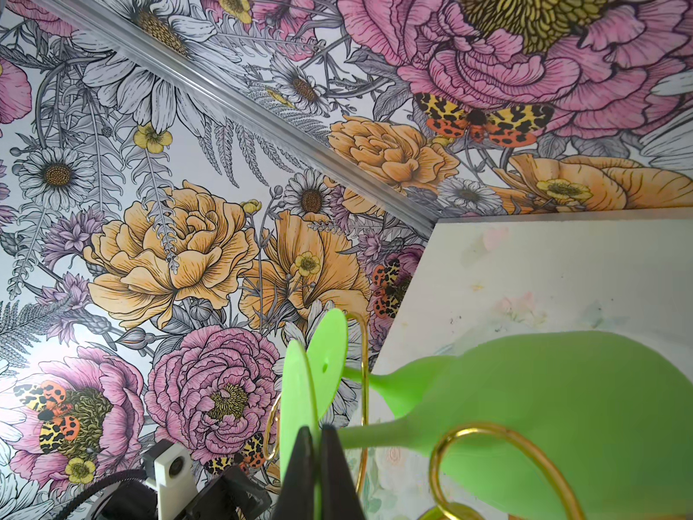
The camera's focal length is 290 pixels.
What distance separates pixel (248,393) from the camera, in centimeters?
69.2 centimeters.
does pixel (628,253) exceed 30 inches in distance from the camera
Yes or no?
No.
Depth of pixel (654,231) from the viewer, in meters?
0.384 meters.
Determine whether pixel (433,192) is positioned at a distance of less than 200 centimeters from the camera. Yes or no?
Yes.
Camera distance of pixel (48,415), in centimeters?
54.3 centimeters.
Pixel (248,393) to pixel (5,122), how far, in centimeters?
70.2 centimeters.
